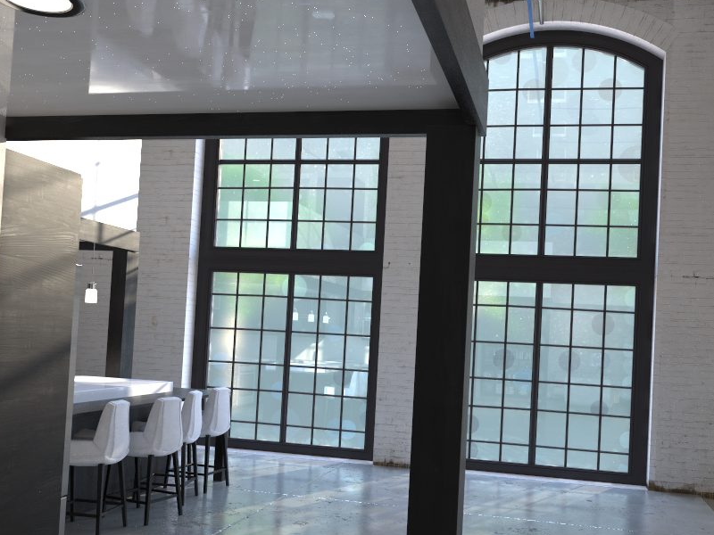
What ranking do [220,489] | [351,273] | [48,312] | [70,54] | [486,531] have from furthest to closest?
[351,273] > [220,489] > [486,531] > [48,312] > [70,54]

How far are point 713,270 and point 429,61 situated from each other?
7072 millimetres

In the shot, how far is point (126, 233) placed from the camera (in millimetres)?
7653

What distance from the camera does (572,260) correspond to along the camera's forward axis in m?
8.94

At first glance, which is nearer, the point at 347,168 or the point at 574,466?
the point at 574,466

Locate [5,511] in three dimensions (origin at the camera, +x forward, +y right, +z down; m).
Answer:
(3.27, -1.46, 1.02)

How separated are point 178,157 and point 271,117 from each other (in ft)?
24.6

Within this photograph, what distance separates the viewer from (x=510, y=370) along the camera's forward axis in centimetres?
906

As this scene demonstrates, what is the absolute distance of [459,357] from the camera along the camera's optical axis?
2.48 metres

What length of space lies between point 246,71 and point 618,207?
728 cm

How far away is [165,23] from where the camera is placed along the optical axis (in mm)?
2081

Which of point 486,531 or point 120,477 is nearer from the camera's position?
point 120,477

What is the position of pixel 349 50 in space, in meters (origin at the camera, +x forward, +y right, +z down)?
(2.20, -0.02, -0.59)

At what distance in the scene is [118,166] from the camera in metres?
7.55

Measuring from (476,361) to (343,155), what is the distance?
3.00 m

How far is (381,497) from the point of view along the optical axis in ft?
23.8

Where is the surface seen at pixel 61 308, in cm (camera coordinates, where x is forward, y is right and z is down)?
(361, -134, 19)

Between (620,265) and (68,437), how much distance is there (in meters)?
6.73

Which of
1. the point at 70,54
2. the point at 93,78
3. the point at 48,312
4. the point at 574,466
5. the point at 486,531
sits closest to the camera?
the point at 70,54

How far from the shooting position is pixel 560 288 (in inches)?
355

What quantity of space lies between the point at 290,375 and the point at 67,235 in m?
6.28

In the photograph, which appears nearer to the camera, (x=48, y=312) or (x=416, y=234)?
(x=48, y=312)

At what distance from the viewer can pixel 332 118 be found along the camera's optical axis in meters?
2.79
